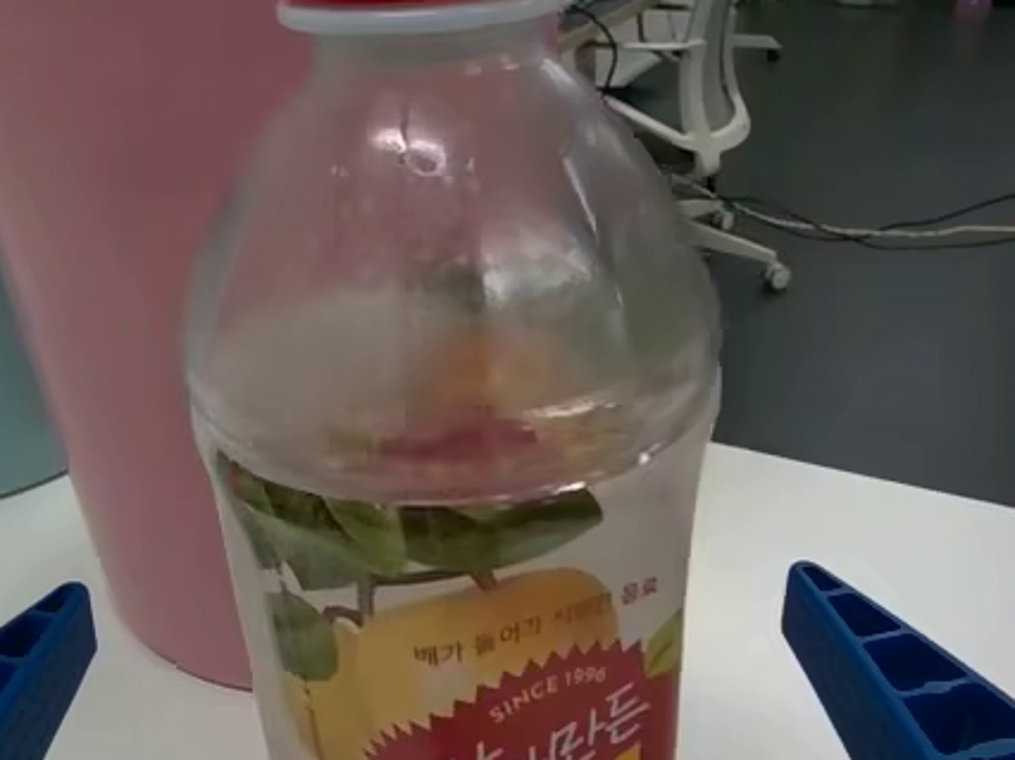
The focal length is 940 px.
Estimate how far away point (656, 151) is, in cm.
211.6
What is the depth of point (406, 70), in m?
0.093
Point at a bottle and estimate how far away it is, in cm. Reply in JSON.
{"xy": [453, 389], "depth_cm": 9.4}
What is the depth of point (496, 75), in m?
0.094
